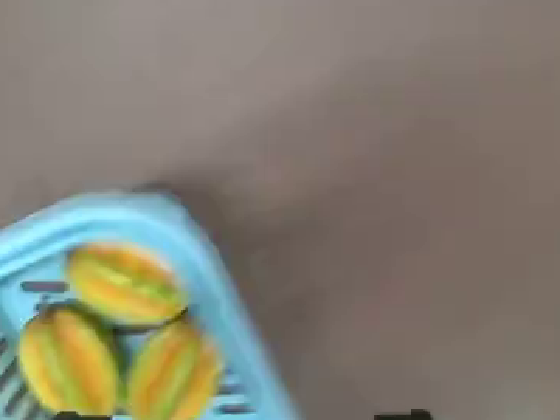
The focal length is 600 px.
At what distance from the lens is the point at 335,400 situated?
1.774 feet

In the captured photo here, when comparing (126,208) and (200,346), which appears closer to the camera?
(126,208)

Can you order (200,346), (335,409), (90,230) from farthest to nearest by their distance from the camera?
(335,409) → (200,346) → (90,230)

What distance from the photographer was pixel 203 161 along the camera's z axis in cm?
47.5

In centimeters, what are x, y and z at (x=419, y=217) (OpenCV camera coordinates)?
(11.7, 0.7, 50.1)

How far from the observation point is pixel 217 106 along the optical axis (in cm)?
46.5

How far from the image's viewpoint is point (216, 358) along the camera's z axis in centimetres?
47.0

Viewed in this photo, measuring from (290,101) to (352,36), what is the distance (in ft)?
0.221

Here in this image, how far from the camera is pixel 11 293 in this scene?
18.97 inches

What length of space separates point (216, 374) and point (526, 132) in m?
0.318

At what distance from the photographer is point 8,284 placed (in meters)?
0.480

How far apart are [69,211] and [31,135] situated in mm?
194

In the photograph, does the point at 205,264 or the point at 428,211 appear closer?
the point at 205,264

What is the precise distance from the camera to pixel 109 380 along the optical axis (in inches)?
17.82

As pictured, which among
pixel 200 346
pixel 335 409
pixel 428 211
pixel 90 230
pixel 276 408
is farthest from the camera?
pixel 335 409

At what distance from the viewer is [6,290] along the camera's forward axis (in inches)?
18.91

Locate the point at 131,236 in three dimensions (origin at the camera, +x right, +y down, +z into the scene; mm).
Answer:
(-74, 13, 298)

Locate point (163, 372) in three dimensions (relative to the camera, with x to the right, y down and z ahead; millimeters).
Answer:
(-90, 126, 461)

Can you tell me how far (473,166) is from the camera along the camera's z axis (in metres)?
0.493

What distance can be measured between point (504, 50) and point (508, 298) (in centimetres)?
21.3

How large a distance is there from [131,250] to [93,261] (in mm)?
27

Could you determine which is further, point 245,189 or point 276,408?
point 245,189

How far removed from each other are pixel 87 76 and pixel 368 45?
21.2 cm
